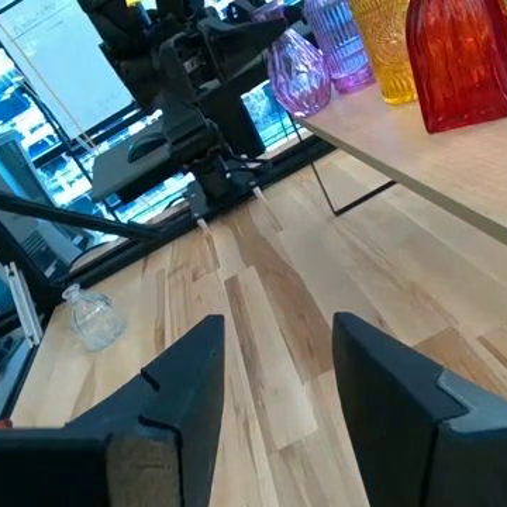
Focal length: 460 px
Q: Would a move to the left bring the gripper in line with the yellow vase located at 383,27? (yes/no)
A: No.
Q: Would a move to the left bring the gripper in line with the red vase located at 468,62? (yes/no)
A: No.
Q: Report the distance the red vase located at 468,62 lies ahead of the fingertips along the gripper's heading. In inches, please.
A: 7 inches.
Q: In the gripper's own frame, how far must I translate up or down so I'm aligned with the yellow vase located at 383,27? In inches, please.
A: Up: 4 inches.
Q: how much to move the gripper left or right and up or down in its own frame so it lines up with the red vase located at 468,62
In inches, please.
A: Right: 5 inches, up: 3 inches.
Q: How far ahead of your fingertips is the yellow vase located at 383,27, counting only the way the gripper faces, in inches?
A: 11 inches.
